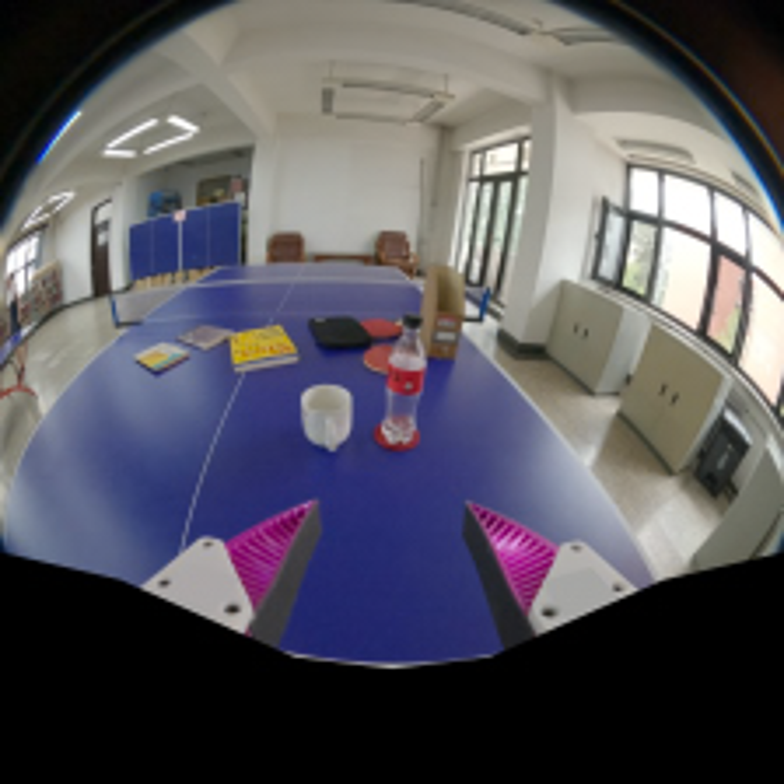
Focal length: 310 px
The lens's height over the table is 384 millimetres.
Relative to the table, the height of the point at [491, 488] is 0 millimetres.
